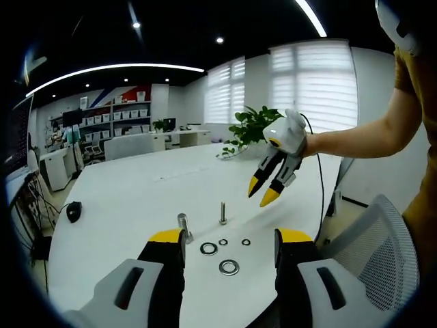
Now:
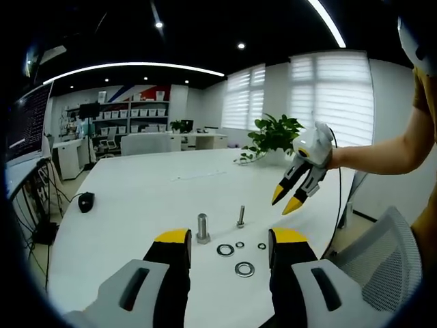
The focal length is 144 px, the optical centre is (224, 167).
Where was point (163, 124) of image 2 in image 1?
[146, 125]
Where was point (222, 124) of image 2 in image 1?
[205, 120]
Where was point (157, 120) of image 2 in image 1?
[140, 121]
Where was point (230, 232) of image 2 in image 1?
[213, 230]
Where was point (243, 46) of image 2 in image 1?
[222, 40]
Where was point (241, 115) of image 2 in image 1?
[223, 109]
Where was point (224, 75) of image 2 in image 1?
[204, 71]
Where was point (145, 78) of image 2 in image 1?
[126, 79]
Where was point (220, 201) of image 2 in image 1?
[203, 198]
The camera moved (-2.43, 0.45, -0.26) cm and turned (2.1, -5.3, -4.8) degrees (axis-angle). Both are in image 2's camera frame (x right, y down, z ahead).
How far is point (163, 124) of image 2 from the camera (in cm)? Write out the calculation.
Same point in image 1: (146, 125)
Lens distortion: too large to triangulate
Depth ≈ 486.5 cm
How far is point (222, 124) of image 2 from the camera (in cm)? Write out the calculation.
Same point in image 1: (205, 120)
Lens distortion: small
Corrected for the turn = (205, 120) rotated by (-2.1, 5.3, 4.8) degrees = (222, 125)
Disparity in y = 125 − 124 = 1 px, too small to triangulate
Depth ≈ 437.6 cm
